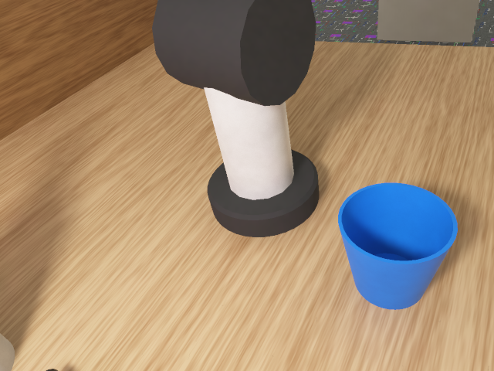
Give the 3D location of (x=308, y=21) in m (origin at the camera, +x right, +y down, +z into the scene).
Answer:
(0.053, -0.142, 0.335)

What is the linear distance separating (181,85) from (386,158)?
0.45m

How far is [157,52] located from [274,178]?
170 millimetres

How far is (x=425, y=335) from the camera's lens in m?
0.32

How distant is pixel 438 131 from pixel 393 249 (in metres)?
0.23

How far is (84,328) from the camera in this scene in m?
0.38

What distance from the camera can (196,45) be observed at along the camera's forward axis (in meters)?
0.32

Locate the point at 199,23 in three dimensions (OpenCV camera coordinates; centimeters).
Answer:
(-3.8, -12.9, 31.0)

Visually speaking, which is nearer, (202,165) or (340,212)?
(340,212)

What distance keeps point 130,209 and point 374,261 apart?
332 millimetres

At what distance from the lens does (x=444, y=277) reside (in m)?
0.35

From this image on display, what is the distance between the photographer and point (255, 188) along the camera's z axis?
16.46 inches

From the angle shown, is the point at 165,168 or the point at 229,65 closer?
the point at 229,65

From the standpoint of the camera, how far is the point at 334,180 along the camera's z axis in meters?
0.48

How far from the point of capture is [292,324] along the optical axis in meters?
0.35

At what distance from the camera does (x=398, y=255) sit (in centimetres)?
37.8

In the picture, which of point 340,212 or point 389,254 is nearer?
point 340,212

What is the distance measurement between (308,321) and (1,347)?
0.28m

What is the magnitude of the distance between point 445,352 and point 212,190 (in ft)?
0.91

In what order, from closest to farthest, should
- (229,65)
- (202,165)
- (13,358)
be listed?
(229,65) → (13,358) → (202,165)

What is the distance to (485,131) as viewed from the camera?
50.3 centimetres

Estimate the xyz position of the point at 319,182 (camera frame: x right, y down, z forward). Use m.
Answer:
(0.091, -0.003, 0.484)

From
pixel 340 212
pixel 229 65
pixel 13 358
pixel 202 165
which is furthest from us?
pixel 202 165
